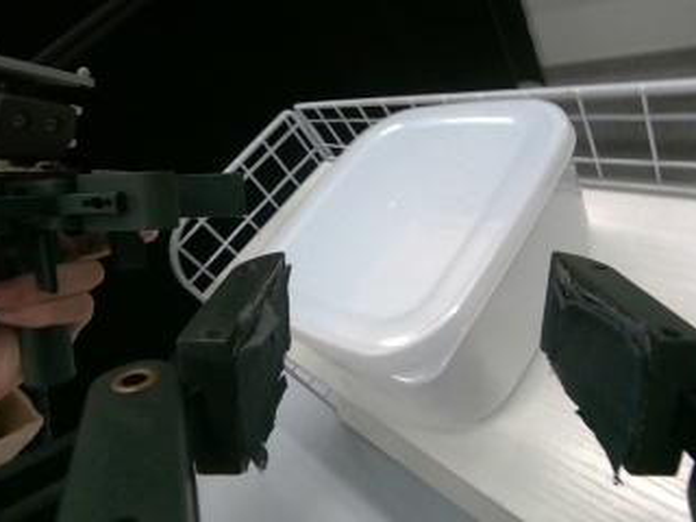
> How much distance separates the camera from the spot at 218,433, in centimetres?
approximately 7.2 centimetres
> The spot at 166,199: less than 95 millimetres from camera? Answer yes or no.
no
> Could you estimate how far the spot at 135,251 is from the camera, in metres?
approximately 0.270 metres
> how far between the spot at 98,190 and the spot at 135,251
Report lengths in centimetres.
approximately 8.5 centimetres
